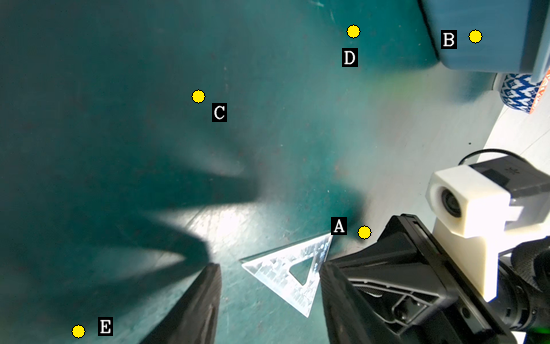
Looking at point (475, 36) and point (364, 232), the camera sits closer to point (475, 36).
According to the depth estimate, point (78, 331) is 7 cm from the camera.
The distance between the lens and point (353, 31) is 11 cm.
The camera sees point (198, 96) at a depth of 7 cm.
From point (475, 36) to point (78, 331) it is 27 cm.
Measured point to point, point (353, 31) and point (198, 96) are 9 cm apart.
